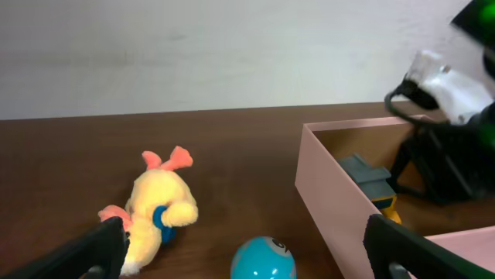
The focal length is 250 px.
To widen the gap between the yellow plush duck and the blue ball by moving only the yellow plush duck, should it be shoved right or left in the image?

Left.

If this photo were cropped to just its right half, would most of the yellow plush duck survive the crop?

No.

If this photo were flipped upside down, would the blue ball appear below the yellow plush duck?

No.

